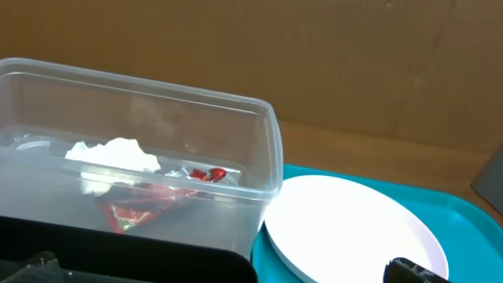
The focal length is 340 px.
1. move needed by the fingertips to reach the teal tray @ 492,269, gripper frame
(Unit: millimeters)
right 286, then down 198, then forward 195
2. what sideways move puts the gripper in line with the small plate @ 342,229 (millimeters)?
right 129
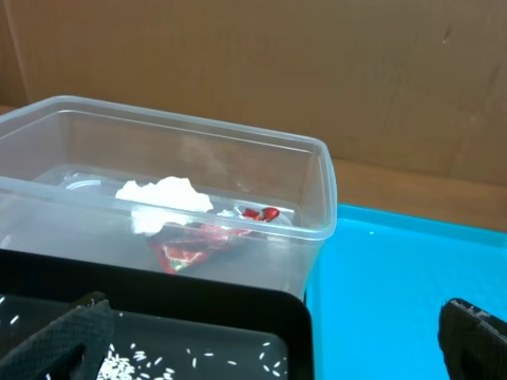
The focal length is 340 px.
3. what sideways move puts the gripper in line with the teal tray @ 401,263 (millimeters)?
right 141
